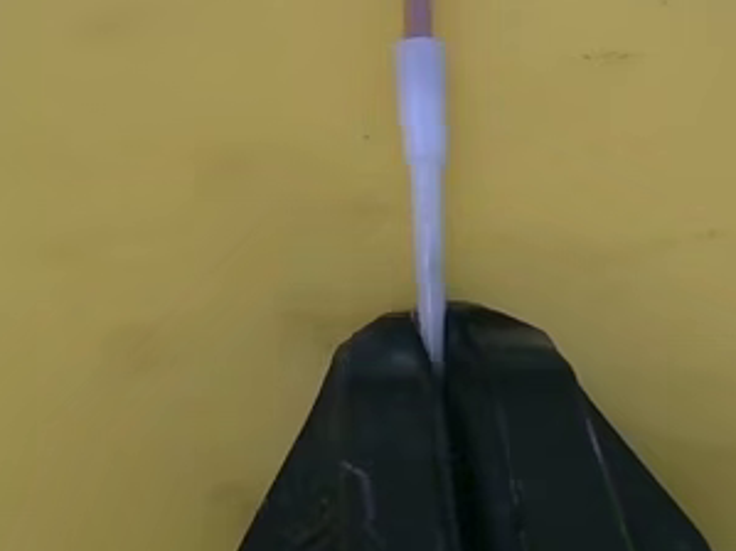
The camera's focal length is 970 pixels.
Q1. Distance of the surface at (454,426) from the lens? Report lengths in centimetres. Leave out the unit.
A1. 8.2

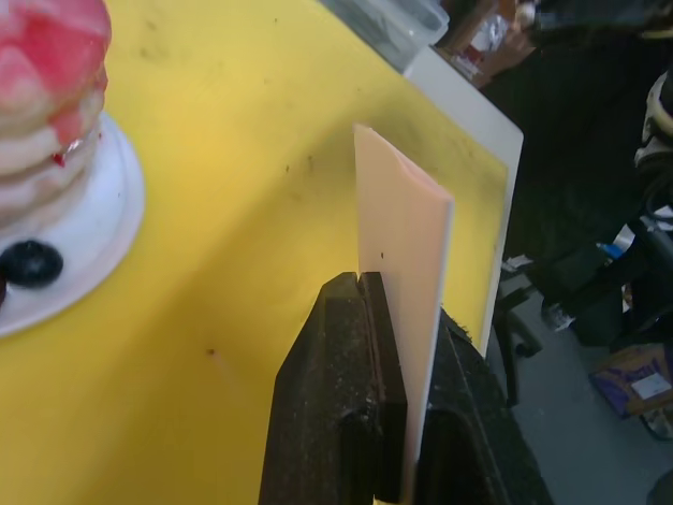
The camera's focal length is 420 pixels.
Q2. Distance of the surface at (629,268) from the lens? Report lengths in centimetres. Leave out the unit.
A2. 94.0

